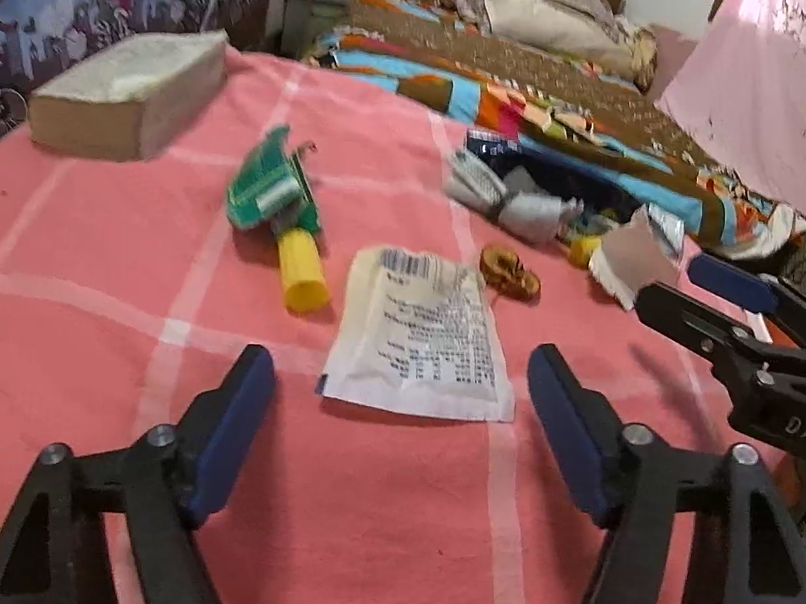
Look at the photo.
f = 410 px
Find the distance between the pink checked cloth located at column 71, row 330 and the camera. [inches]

The pink checked cloth located at column 71, row 330 has a depth from the camera of 4.1 inches.

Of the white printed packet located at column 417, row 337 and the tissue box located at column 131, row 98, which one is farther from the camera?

Between the tissue box located at column 131, row 98 and the white printed packet located at column 417, row 337, the object deeper in the scene is the tissue box.

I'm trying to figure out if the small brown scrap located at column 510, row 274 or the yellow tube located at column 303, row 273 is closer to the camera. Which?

When the small brown scrap located at column 510, row 274 and the yellow tube located at column 303, row 273 are compared by distance to the camera, the closer is the yellow tube.

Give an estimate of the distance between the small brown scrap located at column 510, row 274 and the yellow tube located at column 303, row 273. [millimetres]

distance from the small brown scrap located at column 510, row 274 to the yellow tube located at column 303, row 273 is roughly 87 millimetres

